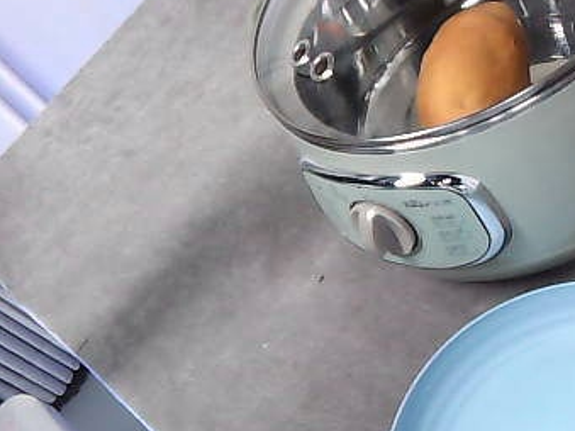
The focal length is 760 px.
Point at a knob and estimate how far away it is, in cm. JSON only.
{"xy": [384, 231], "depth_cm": 40.2}
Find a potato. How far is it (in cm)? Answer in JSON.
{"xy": [474, 67], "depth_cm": 41.1}
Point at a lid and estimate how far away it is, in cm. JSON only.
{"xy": [341, 44], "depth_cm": 46.7}
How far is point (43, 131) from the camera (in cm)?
80.5
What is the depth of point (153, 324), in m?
0.581
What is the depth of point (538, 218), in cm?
38.7
